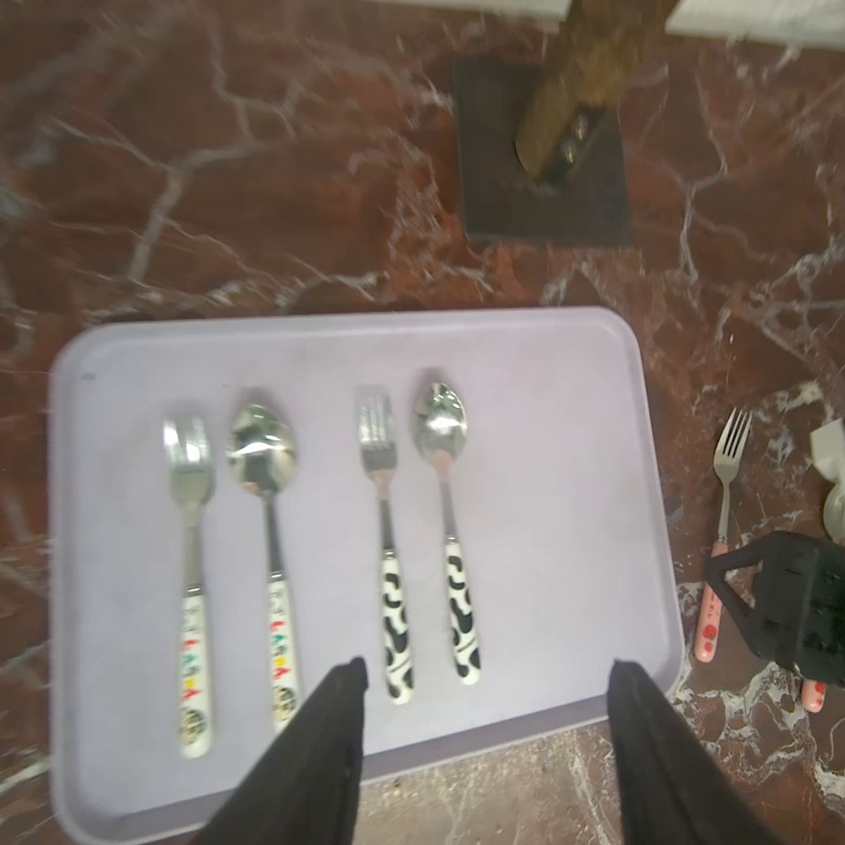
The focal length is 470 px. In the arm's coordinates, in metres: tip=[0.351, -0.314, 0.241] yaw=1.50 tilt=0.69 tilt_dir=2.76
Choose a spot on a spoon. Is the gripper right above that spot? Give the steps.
Spoon: pixel (441, 417)
Where the gripper would land: (400, 569)
Gap right in the picture ≈ 0.025 m
Gap up in the picture ≈ 0.093 m
Picture right, in the arm's axes = (cos(yaw), sin(yaw)) = (cos(1.50), sin(1.50)) = (0.071, 0.997)
Picture up, in the arm's axes = (-sin(yaw), cos(yaw)) = (-0.997, 0.071)
Move = gap right · picture right + gap up · picture up = 0.025 · (0.071, 0.997) + 0.093 · (-0.997, 0.071) = (-0.091, 0.032) m
Goal = tip + move = (0.351, -0.314) + (-0.091, 0.032) = (0.260, -0.282) m
Distance to move = √((-0.091)² + 0.032²) = 0.096 m
Lined up (within 0.02 m)? 0.096 ≥ 0.02, so no
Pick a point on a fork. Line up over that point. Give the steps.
Fork: pixel (376, 409)
Where the gripper would land: (400, 569)
Gap right in the picture ≈ -0.018 m
Gap up in the picture ≈ 0.098 m
Picture right, in the arm's axes = (cos(yaw), sin(yaw)) = (cos(1.50), sin(1.50)) = (0.071, 0.997)
Picture up, in the arm's axes = (-sin(yaw), cos(yaw)) = (-0.997, 0.071)
Move = gap right · picture right + gap up · picture up = -0.018 · (0.071, 0.997) + 0.098 · (-0.997, 0.071) = (-0.099, -0.011) m
Goal = tip + move = (0.351, -0.314) + (-0.099, -0.011) = (0.252, -0.325) m
Distance to move = √((-0.099)² + (-0.011)²) = 0.100 m
Lined up already (within 0.02 m)? 0.100 ≥ 0.02, so no
